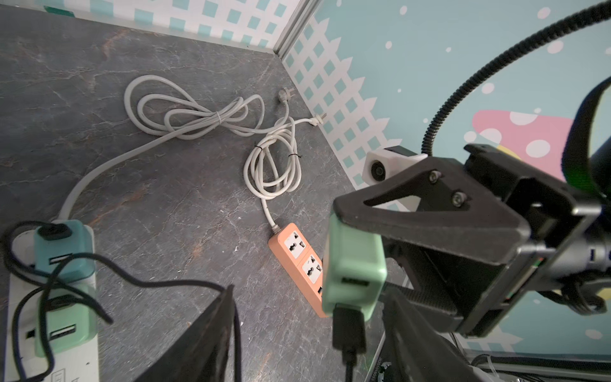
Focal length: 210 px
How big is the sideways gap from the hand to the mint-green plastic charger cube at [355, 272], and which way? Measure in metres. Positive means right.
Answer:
0.022
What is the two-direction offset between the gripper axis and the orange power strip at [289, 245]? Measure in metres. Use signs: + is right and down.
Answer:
-0.030, 0.154
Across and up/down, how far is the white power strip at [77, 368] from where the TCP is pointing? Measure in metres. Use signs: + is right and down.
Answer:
-0.188, 0.115
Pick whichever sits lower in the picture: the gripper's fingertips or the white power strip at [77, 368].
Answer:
the white power strip at [77, 368]
